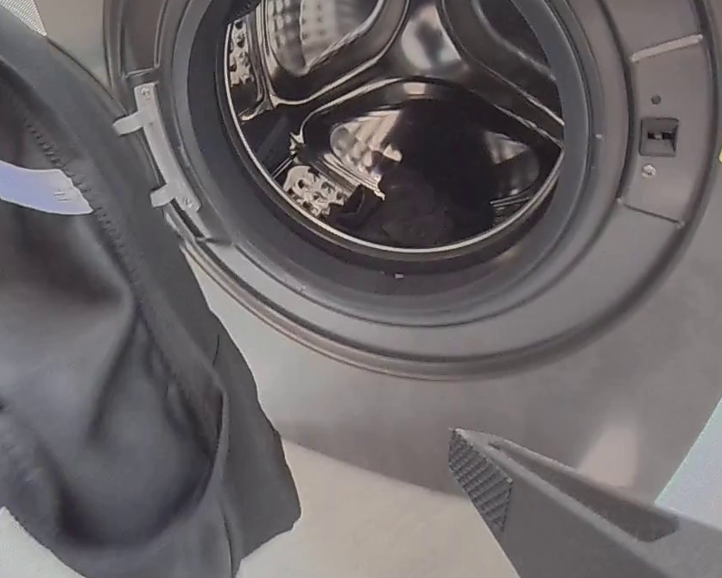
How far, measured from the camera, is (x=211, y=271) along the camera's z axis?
17.84 inches

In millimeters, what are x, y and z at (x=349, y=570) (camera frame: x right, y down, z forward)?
(3, 334, 509)

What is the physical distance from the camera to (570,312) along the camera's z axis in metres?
0.33

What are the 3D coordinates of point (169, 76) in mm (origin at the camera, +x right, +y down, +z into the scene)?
(-148, -171, 311)

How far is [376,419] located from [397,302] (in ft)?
0.58

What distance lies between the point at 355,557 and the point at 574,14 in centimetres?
56.7

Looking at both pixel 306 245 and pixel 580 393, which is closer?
pixel 580 393

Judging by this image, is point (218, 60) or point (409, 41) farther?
point (409, 41)

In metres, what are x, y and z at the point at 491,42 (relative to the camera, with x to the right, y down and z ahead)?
(0.162, -0.269, 0.472)

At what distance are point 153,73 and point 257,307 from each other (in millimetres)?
256

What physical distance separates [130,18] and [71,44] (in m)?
0.09

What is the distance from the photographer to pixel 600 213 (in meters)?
0.28

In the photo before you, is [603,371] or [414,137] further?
[414,137]

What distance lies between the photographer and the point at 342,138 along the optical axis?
63.4cm

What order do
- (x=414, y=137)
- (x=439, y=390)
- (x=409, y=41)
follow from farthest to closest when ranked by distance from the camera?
(x=414, y=137)
(x=409, y=41)
(x=439, y=390)

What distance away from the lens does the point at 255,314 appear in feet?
1.54

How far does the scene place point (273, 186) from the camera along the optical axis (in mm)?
440

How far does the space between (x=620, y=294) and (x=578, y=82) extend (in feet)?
0.49

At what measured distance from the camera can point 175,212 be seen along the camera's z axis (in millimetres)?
419

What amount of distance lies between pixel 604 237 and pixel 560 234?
1.14 inches

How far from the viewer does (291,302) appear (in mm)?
448

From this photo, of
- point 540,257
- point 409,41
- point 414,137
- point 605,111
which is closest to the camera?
point 605,111

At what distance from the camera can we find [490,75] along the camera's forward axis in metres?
0.50
